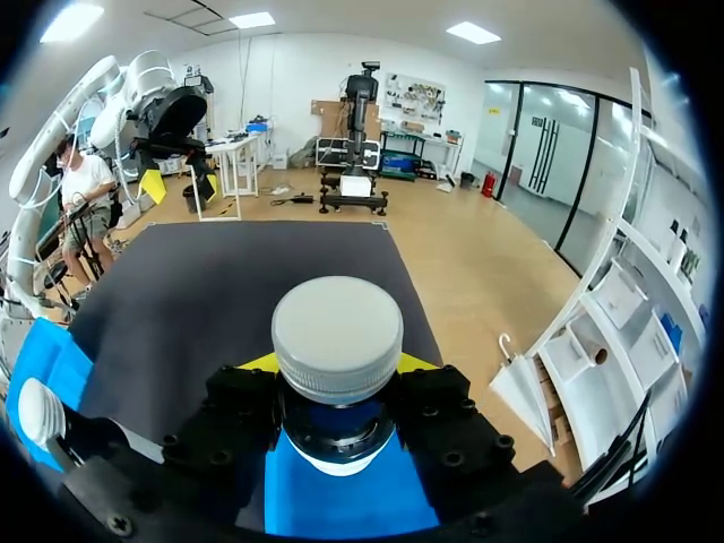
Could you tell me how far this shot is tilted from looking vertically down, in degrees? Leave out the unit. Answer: 52
